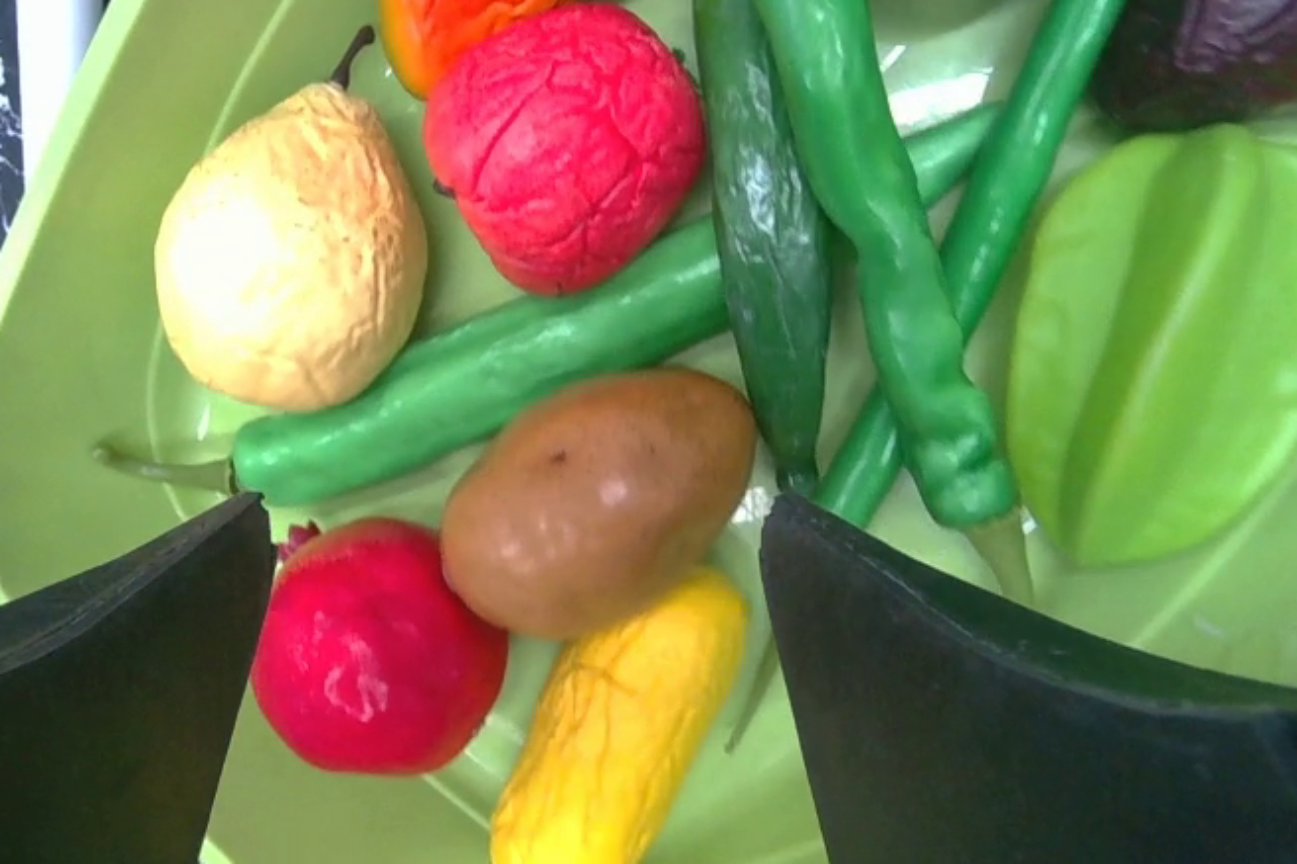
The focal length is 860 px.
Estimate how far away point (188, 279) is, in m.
0.22
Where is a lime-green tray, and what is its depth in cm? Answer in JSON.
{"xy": [242, 4], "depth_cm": 21.6}
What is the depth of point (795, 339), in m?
0.20
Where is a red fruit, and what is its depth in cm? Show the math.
Pixel: (562, 107)
Endpoints: (462, 212), (684, 69)
Apparent span = sqrt((684 - 462)^2 + (212 - 69)^2) = 264 px
True span: about 6.0 cm
Depth = focal length * true span / apparent span = 860 * 6.0 / 264 = 19.5 cm
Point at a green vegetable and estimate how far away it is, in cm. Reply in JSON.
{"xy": [766, 210], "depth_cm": 19.6}
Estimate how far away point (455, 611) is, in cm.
23.4
